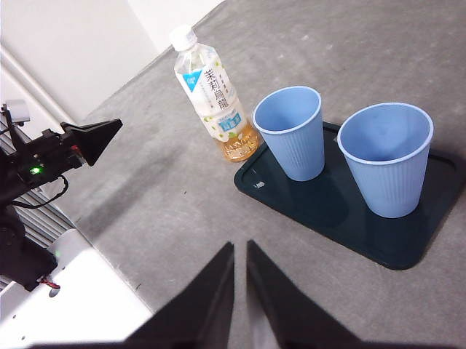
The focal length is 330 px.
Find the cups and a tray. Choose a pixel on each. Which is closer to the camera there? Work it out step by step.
Cups: pixel (291, 130), depth ≈ 36.0 cm
Tray: pixel (328, 211), depth ≈ 39.8 cm
Comparison: 36.0 < 39.8
Answer: cups
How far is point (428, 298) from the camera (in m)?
0.30
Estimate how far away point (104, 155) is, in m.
0.68
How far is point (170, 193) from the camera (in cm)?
53.1
